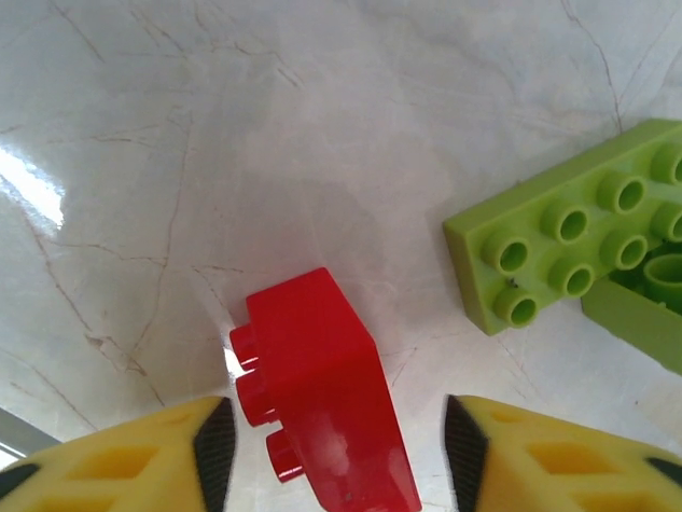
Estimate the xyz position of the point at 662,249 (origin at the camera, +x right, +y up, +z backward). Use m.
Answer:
(0.086, 0.002, -0.113)

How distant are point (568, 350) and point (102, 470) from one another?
129 mm

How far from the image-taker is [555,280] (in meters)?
0.104

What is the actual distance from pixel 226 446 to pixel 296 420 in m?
0.027

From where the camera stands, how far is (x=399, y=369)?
0.114 meters

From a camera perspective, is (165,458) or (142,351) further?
(142,351)

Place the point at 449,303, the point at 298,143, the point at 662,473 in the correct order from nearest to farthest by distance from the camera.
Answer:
the point at 662,473 < the point at 298,143 < the point at 449,303

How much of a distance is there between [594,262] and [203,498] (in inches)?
4.07

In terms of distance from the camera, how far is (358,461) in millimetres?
77

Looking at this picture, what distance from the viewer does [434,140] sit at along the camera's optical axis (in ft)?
0.304

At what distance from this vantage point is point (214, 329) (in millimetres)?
93

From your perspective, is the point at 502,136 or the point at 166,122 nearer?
the point at 166,122

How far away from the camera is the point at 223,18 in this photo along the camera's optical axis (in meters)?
0.072

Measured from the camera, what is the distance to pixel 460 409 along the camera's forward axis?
0.082 meters

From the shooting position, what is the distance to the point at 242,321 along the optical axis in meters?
0.095

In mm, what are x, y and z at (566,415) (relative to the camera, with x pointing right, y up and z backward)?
(79, -56, -147)

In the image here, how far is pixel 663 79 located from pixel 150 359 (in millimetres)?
139
